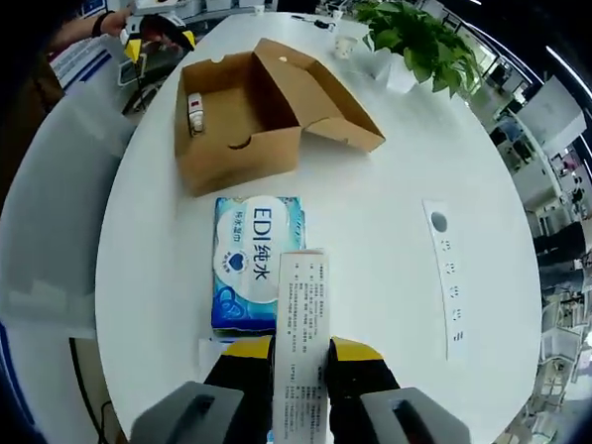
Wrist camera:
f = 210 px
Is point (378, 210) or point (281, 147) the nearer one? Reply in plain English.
Point (378, 210) and point (281, 147) differ in depth, and the closer of them is point (281, 147).
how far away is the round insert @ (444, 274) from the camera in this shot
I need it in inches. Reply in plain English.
The range from the camera to the round insert @ (444, 274) is 11.0 inches.
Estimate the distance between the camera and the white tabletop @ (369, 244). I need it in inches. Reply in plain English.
The white tabletop @ (369, 244) appears at a camera distance of 11.2 inches.
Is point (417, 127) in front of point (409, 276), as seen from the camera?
No.
